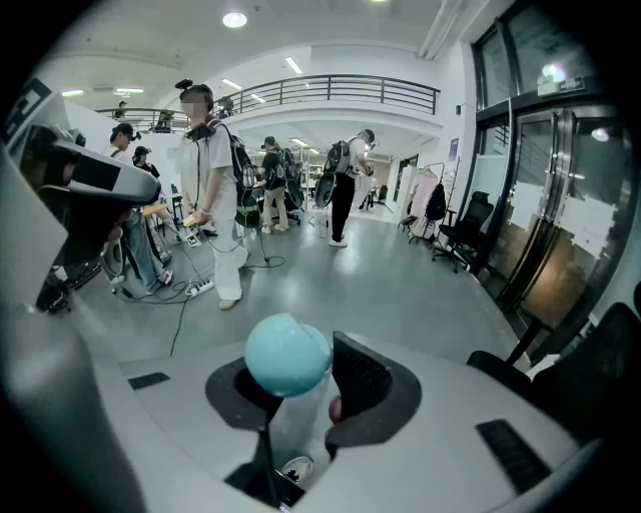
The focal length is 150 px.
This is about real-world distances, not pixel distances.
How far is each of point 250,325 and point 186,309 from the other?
617mm

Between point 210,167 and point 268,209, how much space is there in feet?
5.52

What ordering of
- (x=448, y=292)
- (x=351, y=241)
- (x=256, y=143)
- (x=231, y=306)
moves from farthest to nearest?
(x=256, y=143) → (x=351, y=241) → (x=448, y=292) → (x=231, y=306)

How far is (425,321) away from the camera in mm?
1105

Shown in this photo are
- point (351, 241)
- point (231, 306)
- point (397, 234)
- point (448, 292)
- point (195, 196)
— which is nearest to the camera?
point (195, 196)

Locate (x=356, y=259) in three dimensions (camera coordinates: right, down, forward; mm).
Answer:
(467, 37, 1980)

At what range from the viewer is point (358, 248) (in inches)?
89.21

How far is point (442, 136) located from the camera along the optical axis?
2.41 m

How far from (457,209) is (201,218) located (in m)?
3.66

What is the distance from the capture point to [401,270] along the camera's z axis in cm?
182.3

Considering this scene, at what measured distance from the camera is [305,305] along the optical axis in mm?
1206

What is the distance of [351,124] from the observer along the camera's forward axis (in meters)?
2.88

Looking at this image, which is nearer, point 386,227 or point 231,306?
point 231,306

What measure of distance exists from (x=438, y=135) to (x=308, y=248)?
13.107 ft

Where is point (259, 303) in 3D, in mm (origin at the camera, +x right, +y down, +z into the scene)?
(-503, 387, 1168)

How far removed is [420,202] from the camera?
2.71m

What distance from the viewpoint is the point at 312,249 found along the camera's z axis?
6.875ft

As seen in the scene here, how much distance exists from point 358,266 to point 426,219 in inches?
76.33

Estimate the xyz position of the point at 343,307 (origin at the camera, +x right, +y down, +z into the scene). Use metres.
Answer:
(0.185, 0.427, 1.226)

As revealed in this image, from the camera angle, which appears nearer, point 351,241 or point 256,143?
point 351,241

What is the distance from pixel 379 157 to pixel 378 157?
39 mm

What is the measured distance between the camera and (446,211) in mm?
2283
